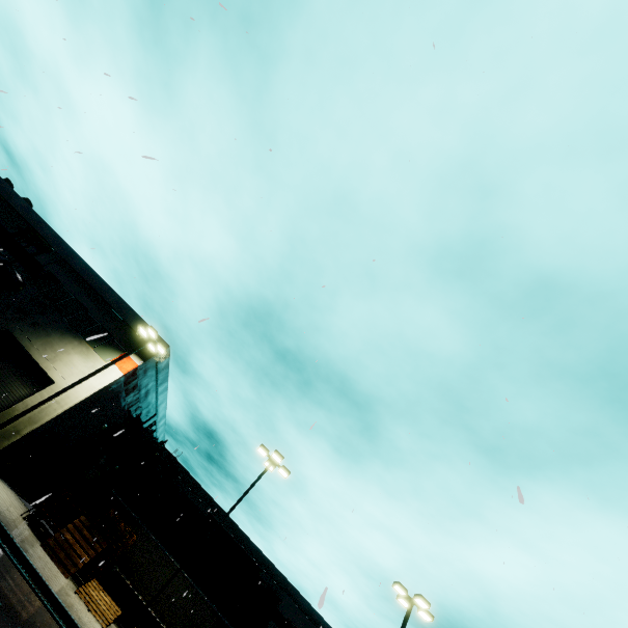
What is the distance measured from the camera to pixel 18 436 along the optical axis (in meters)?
18.0

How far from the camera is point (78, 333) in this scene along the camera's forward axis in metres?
22.8

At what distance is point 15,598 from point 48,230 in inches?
1038

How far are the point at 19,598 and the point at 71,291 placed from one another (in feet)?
67.4

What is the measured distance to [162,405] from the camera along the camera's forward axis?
101ft

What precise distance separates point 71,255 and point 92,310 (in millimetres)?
5489

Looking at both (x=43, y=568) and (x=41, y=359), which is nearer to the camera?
(x=43, y=568)

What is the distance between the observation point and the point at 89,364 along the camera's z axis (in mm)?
21758

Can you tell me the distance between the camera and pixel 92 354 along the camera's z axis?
72.9 ft

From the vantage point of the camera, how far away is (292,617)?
113 ft

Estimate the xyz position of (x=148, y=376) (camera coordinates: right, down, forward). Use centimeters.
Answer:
(-1267, 474, 2534)

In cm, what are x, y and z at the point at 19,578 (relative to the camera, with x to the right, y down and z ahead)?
(-905, 807, 1022)

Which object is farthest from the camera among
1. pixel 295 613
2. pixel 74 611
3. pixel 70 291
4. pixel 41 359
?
pixel 295 613

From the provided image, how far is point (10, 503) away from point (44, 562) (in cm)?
488

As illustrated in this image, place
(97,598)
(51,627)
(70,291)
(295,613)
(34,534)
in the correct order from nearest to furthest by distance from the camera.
1. (51,627)
2. (97,598)
3. (34,534)
4. (70,291)
5. (295,613)

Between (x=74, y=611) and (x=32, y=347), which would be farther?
(x=32, y=347)

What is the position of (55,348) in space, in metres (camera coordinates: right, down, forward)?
(-16.82, 2.23, 21.67)

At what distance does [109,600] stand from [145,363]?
12727 millimetres

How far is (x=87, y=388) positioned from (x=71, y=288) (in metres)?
8.54

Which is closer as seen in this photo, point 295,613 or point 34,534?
point 34,534

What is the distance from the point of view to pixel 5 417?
18.5 m

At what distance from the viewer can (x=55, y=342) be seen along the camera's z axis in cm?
2189

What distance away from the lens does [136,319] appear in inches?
968
